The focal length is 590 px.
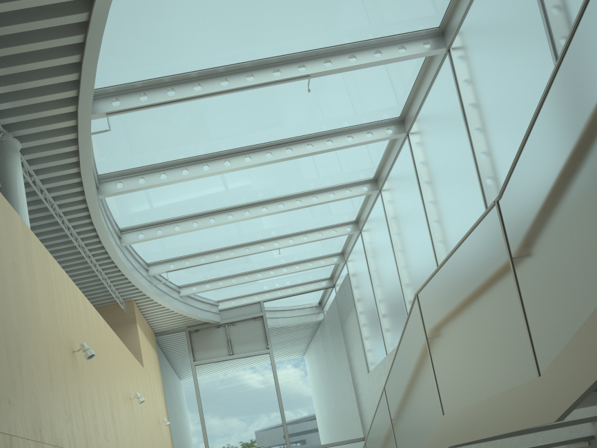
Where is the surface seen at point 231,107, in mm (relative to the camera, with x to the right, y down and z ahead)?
(-822, -1346, 7987)

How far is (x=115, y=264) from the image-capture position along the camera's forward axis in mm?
9849

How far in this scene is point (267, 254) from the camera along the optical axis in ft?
42.3

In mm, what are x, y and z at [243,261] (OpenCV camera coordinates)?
(-1178, 779, 12900)

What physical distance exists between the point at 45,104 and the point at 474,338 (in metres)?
4.75

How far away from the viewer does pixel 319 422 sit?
549 inches

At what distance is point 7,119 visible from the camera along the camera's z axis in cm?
624

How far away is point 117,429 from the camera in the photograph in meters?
7.39

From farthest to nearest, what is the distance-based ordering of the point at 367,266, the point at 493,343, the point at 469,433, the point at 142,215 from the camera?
the point at 367,266, the point at 142,215, the point at 469,433, the point at 493,343

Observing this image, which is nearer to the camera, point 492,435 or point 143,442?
point 492,435

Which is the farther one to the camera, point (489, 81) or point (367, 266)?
point (367, 266)

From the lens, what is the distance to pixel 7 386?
159 inches

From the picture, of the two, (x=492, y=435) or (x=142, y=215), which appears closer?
(x=492, y=435)

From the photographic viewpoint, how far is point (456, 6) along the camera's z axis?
24.5 feet

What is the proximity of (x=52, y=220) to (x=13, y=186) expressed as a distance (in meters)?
2.16

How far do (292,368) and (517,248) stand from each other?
11.8m

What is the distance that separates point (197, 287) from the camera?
13394mm

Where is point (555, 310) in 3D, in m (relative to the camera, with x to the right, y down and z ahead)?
(1.24, 0.41, 2.86)

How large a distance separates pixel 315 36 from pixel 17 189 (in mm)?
3538

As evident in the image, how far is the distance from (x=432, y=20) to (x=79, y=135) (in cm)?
410

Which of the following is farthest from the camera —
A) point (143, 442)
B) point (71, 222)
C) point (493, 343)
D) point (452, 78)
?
point (143, 442)

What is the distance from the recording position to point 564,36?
218 inches

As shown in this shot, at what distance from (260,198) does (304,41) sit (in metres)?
3.53
